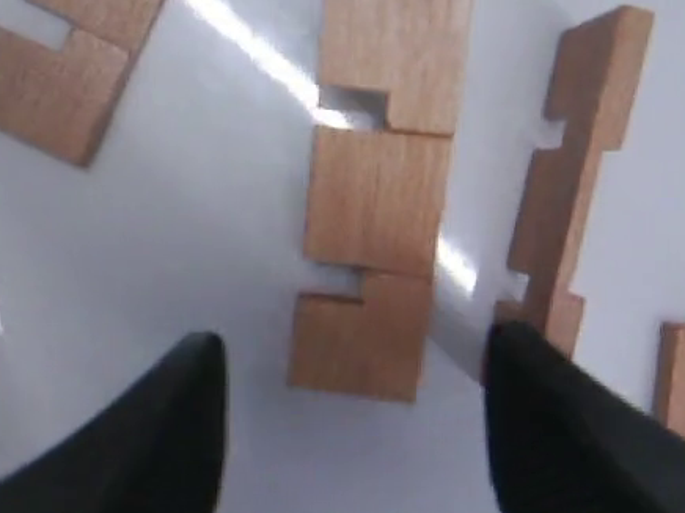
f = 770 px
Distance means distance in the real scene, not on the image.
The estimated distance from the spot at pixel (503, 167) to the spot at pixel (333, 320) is forty-eight millimetres.
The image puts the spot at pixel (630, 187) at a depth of one hundred sixty-five millimetres.
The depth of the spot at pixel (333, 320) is one hundred fifty-four millimetres.
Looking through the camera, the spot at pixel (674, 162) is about one hundred sixty-five millimetres away.
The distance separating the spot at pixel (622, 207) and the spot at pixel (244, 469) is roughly ninety-six millimetres.
